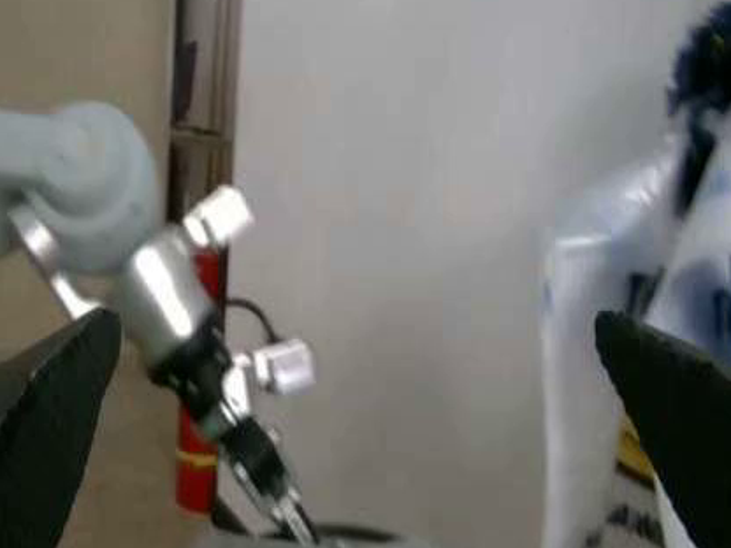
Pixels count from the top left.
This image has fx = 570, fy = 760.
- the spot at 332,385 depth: 0.814 metres
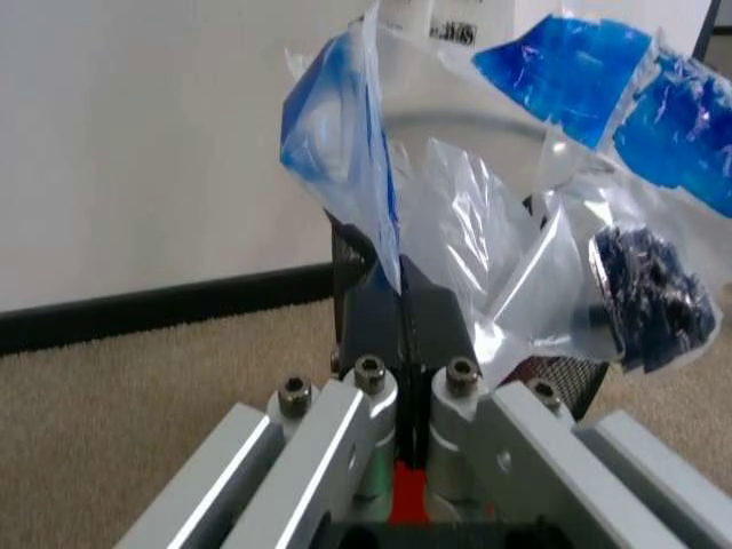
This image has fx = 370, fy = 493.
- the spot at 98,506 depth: 0.377 metres
